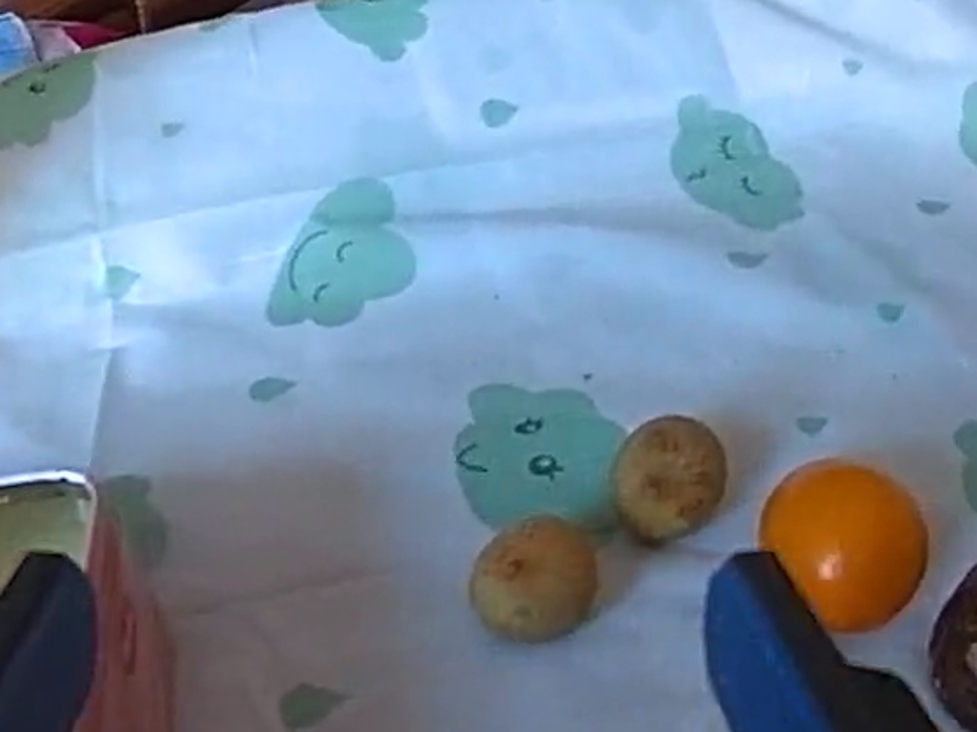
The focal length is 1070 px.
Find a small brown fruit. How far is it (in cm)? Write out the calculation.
Position in the image: (537, 577)
Edge pixels: (533, 516), (533, 642)
Span in pixels = 642 - 516 = 126 px
Physical span: about 2.6 cm
Depth = focal length * physical span / span in pixels = 1070 * 2.6 / 126 = 22.1 cm
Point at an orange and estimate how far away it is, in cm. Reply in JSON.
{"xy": [848, 537], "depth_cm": 19.0}
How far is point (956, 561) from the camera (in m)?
0.209
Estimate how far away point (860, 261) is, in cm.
31.2
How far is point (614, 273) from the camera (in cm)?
32.5
